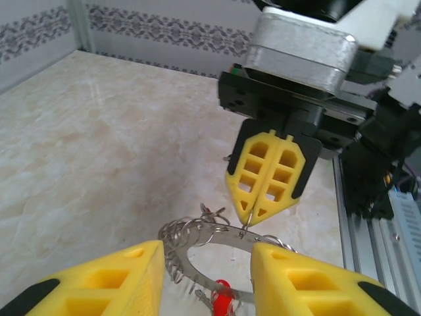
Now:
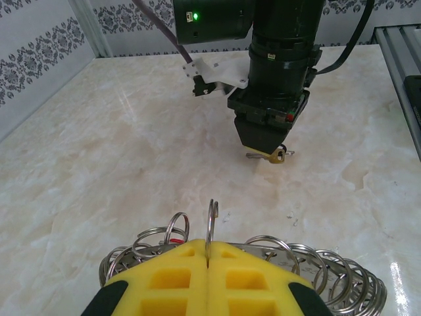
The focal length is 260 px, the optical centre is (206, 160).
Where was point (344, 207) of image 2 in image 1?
[279, 226]
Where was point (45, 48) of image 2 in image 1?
[30, 29]
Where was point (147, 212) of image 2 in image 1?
[119, 208]
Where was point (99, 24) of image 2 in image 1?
[87, 19]
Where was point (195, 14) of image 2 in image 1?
moved
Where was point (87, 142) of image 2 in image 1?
[65, 134]
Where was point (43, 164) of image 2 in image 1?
[16, 146]
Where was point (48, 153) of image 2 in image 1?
[22, 136]
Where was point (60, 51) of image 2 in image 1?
[43, 35]
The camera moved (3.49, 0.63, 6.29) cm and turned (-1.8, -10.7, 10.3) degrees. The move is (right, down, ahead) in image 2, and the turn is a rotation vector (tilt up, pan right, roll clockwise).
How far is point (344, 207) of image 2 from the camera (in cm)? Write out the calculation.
Same point in image 1: (279, 226)
Lens distortion: small
With the camera's turn undone = (279, 226) rotated by (1.8, 10.7, -10.3) degrees = (345, 203)
Parallax in y = 203 - 207 = -4 px, too small to triangulate
Estimated depth: about 28.7 cm
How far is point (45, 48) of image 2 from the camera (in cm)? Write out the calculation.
Same point in image 1: (30, 29)
Lens distortion: small
With the camera's turn undone = (30, 29) rotated by (1.8, 10.7, -10.3) degrees = (73, 60)
Parallax in x = 73 - 45 = 28 px
Pixels from centre = 73 - 206 = -133 px
Depth = (focal length * move right - pixels from centre * move ahead) / parallax = (260 * 3.49 - (-133) * 6.29) / 28 = (907.4 - (-836.57)) / 28 = 1743.97 / 28 = 62.3 cm
